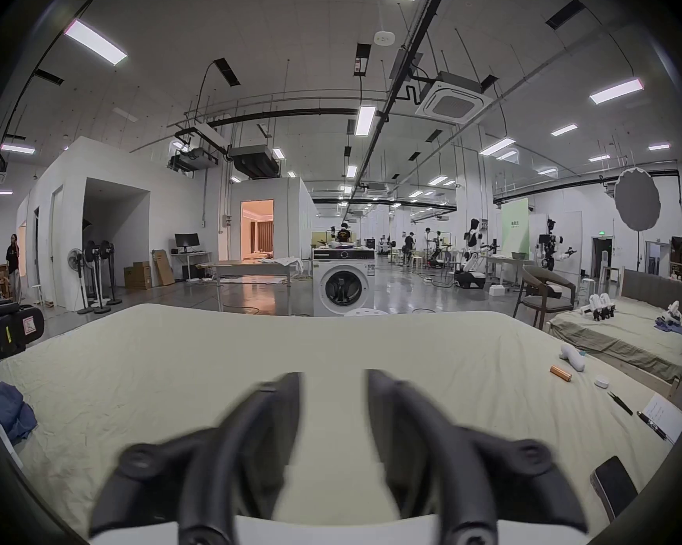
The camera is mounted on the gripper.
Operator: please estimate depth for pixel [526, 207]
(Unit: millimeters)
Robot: Roughly 3752 mm.
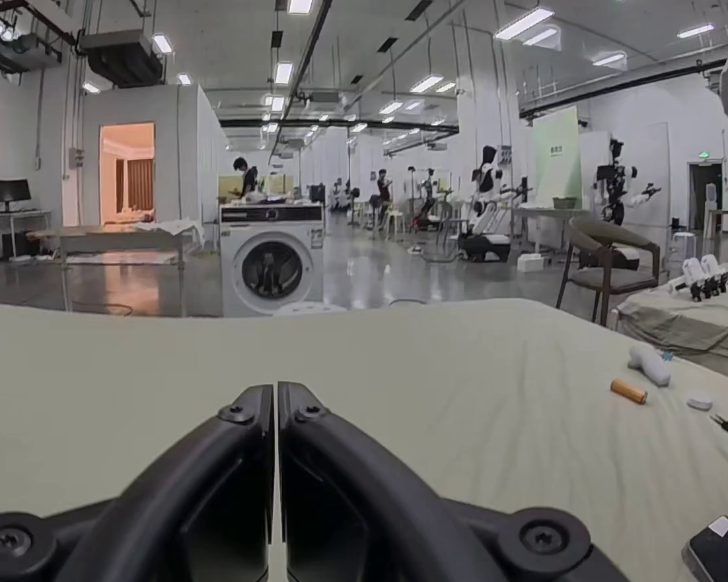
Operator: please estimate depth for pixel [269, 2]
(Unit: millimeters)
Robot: Roughly 6207 mm.
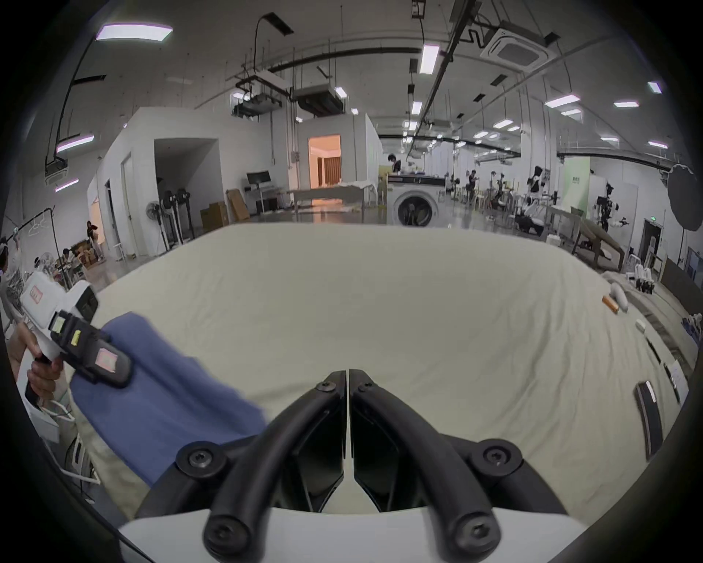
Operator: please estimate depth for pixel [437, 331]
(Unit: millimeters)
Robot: Roughly 305 mm.
